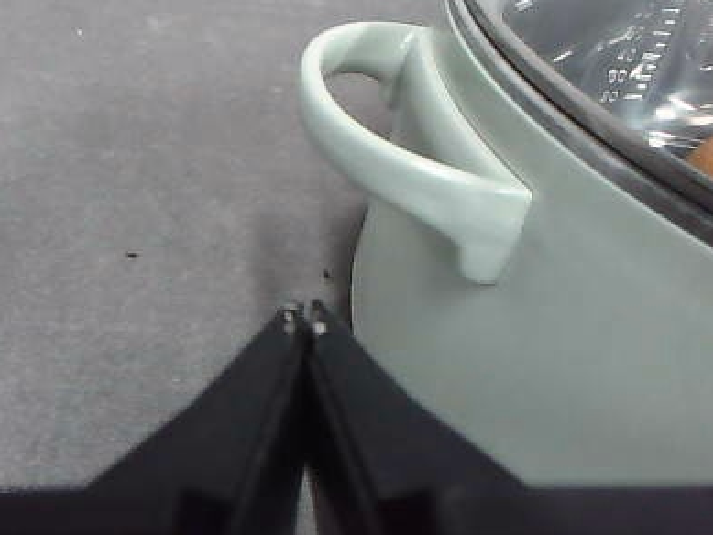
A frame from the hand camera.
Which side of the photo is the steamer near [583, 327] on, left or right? right
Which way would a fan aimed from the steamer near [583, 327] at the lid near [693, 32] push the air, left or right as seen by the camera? right
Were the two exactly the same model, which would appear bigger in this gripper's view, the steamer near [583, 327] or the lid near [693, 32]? the steamer
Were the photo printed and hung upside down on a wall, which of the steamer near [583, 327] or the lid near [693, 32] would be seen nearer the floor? the lid
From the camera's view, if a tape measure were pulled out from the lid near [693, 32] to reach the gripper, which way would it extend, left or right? left
